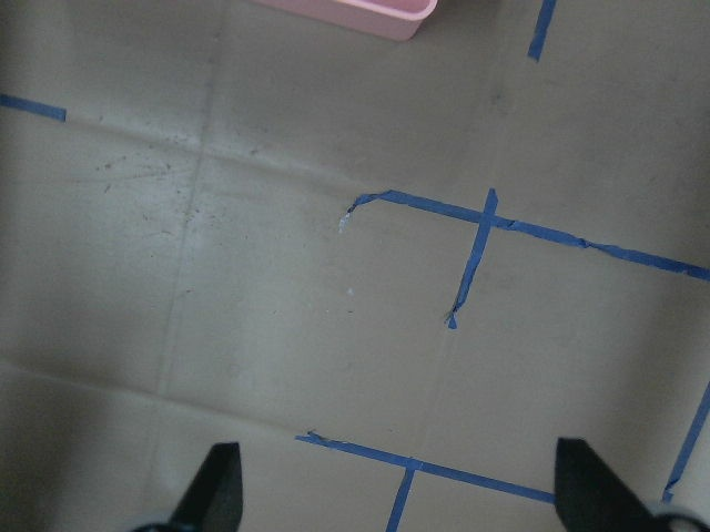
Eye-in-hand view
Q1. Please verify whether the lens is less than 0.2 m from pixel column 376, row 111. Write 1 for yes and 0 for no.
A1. 0

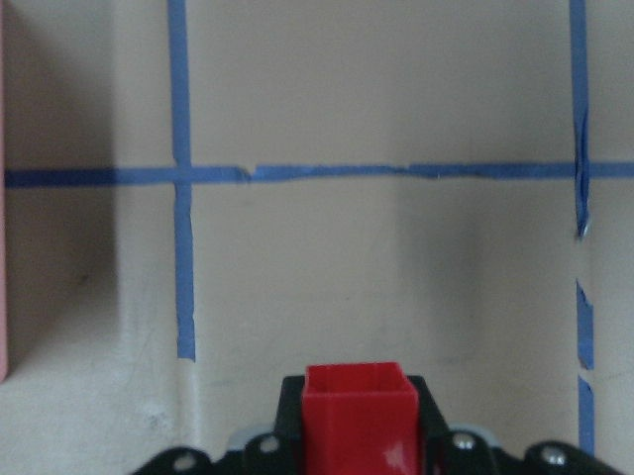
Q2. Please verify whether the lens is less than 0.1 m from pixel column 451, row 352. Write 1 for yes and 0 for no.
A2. 0

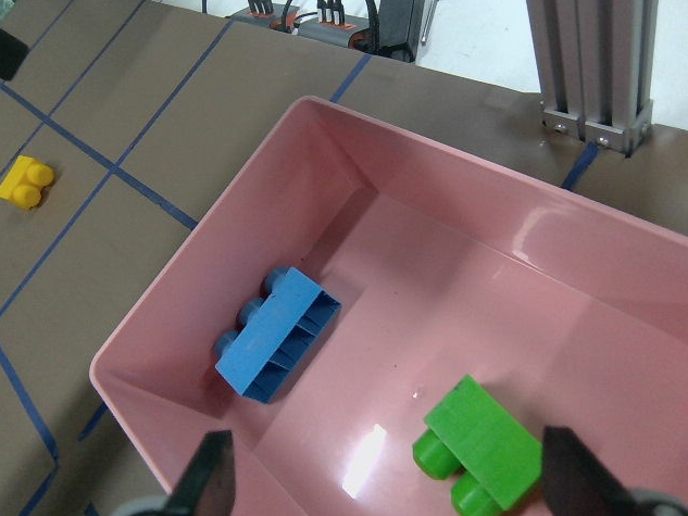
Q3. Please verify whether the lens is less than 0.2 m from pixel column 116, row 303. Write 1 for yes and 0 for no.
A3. 0

